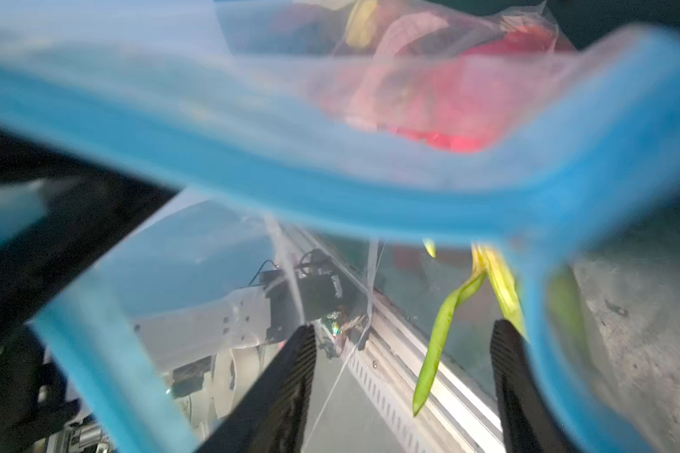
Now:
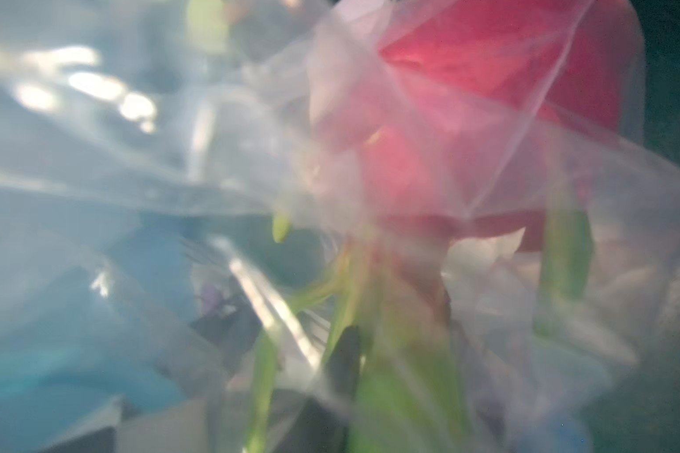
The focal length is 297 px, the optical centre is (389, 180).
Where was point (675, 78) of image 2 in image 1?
out of view
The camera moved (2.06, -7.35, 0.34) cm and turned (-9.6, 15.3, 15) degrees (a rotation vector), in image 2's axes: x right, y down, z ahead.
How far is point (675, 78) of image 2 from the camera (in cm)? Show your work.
Same point in image 1: out of view, so can't triangulate
Estimated depth ≈ 15.1 cm
